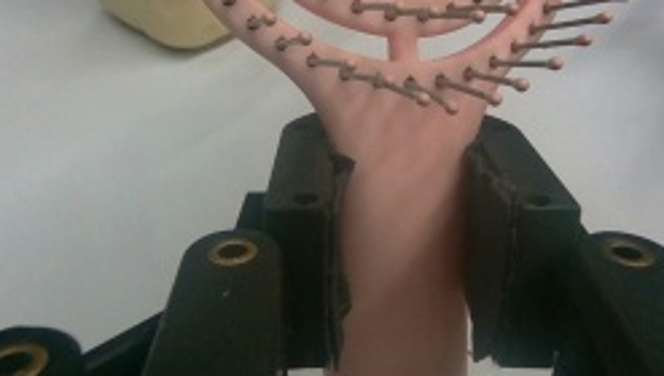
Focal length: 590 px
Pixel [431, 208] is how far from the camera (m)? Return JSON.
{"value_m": 0.093}

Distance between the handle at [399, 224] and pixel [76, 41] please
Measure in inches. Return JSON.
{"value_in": 10.4}

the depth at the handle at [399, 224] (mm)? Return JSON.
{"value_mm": 93}

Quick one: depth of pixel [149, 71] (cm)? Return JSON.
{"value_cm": 28.8}

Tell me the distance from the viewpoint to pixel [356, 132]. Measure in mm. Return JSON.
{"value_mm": 90}

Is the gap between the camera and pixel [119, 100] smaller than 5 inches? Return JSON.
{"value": false}

